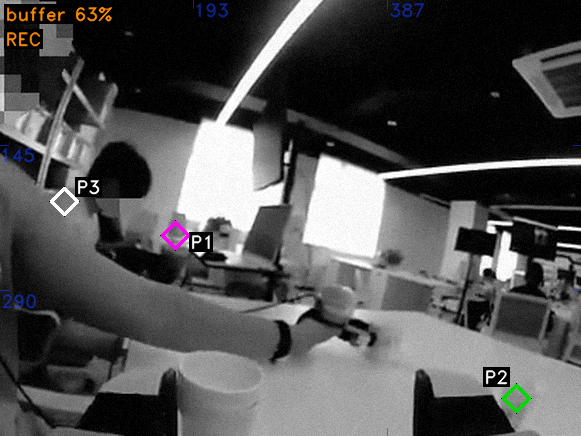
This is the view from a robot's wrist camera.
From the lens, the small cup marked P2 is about 0.28 metres away.
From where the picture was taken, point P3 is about 0.84 metres away.
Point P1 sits 3.10 metres from the camera.
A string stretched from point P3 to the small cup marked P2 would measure 1.32 metres.
